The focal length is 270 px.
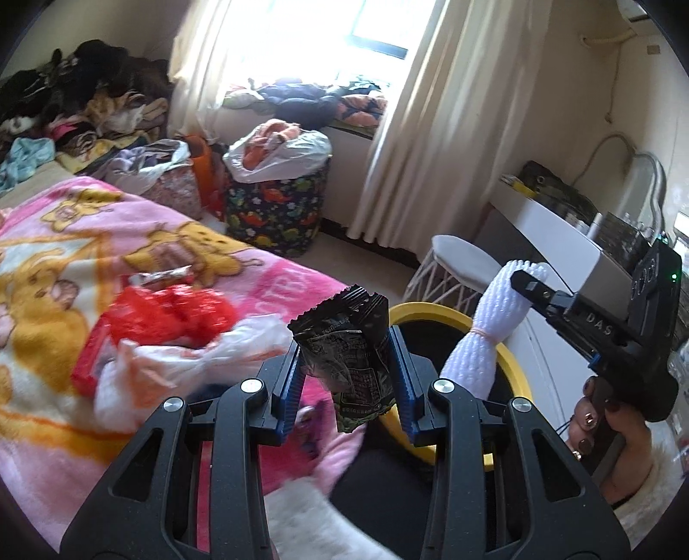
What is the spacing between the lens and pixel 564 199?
0.94 meters

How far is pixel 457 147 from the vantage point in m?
1.15

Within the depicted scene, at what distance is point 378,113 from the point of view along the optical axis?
1.26 metres

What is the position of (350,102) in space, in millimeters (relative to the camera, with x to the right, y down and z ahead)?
(33, -962, 1264)

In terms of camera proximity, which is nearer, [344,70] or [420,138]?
[420,138]

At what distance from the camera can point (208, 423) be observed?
0.205 ft

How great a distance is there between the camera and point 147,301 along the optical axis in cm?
18.2

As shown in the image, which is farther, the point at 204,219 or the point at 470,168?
the point at 204,219

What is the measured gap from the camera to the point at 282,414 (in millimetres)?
72

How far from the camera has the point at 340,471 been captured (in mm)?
196

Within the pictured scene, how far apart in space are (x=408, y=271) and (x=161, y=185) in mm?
1444

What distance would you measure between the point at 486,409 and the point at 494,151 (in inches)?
55.61

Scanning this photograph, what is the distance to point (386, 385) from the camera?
0.364 feet

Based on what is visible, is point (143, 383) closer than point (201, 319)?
Yes

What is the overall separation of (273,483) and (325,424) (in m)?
0.09

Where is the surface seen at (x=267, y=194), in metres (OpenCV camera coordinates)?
(-0.339, -0.354, 1.103)

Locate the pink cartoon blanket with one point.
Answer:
[65, 241]

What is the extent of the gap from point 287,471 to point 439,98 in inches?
55.57
